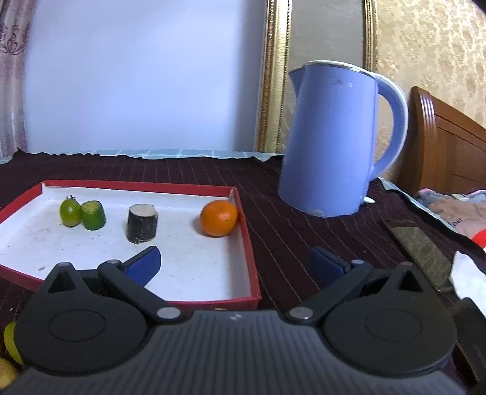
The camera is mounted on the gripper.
Query: Should the camera swing left or right to bring the green fruit near 70,210 toward the centre of the view? Return JSON.
Result: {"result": "left"}
Query: Which is horizontally closer to the left edge of the image, the cut dark cylinder near 142,215 or the orange near 218,217? Return JSON.
Result: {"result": "the cut dark cylinder"}
Query: If the goal is to get the blue kettle farther from the photo's vertical midline, should I tap its right or left side? Return JSON.
Result: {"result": "left"}
Query: If a hook dragged the blue kettle horizontally until it lined up with the picture's centre, would it move right or left? Return JSON.
Result: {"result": "left"}
Query: Which direction, left or right as seen in the image, should the orange near 218,217 be nudged to get it farther from the green fruit near 70,210? Return JSON.
Result: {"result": "right"}
Query: If the camera had to face the cut dark cylinder near 142,215 squarely, which way would it rotate, left or right? Return JSON.
Result: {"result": "left"}
